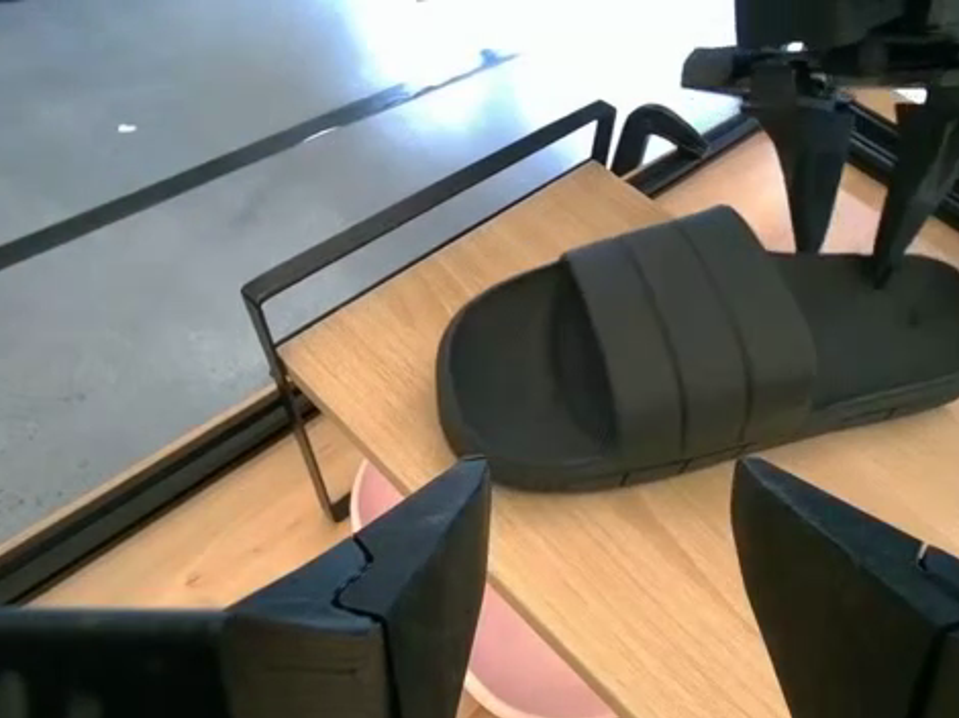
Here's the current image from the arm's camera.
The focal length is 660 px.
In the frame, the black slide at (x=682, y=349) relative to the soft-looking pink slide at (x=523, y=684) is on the right.
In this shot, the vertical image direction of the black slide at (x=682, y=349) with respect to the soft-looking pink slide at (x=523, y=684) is up.
